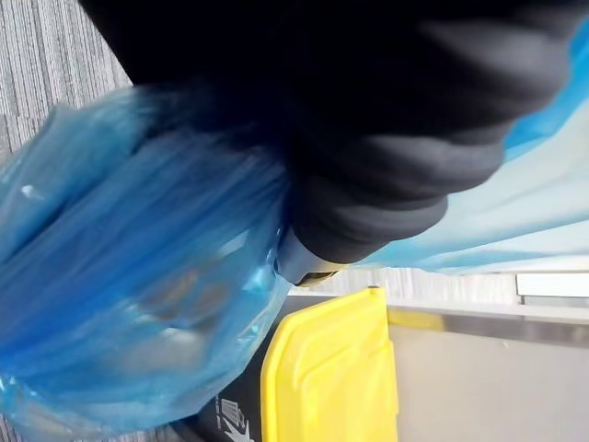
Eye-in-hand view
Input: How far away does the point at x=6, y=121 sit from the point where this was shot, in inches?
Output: 18.4
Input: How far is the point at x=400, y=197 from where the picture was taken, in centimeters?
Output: 6.1
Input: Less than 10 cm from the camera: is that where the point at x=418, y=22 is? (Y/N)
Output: Y
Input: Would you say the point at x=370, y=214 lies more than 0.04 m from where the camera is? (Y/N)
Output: Y
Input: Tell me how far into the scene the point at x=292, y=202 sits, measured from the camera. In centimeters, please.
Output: 7.6
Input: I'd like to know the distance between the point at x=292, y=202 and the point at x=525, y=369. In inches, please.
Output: 22.4
